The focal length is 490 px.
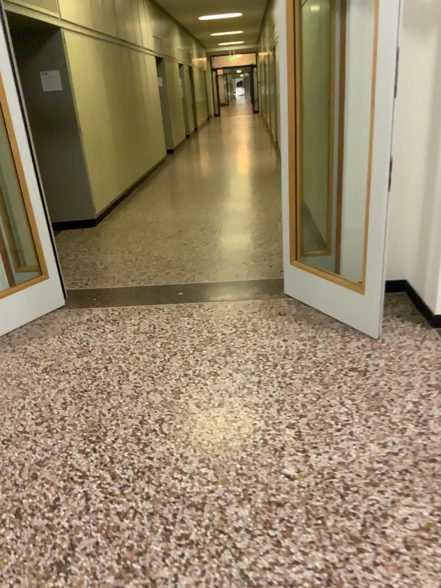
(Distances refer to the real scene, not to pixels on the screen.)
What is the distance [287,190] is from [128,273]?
1.68 m

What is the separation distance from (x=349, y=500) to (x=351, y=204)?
2.13 meters

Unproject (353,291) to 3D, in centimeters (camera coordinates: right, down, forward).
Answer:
(83, 3, 301)

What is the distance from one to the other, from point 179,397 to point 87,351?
2.77 feet

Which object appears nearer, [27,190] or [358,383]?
[358,383]

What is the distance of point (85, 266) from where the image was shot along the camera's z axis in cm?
460

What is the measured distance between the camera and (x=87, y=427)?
7.81 ft

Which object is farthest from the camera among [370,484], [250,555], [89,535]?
[370,484]

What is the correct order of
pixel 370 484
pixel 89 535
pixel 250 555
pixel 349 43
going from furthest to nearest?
1. pixel 349 43
2. pixel 370 484
3. pixel 89 535
4. pixel 250 555

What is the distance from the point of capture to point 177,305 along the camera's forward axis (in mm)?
3652

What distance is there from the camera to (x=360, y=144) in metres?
3.18

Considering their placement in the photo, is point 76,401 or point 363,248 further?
point 363,248

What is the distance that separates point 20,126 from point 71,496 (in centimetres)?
252

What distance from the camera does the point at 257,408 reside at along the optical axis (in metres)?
2.43

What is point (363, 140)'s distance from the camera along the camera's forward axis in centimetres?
309

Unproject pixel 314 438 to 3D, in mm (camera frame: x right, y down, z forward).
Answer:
(428, 680, 2184)

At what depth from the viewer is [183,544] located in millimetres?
1727

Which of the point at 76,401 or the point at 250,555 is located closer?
the point at 250,555

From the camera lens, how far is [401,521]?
1.74 meters

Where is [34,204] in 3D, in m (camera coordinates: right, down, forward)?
(-1.38, -0.62, 3.61)

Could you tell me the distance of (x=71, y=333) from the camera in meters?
3.36

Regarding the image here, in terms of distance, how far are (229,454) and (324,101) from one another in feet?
7.84

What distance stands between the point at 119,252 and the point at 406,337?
2.98 meters
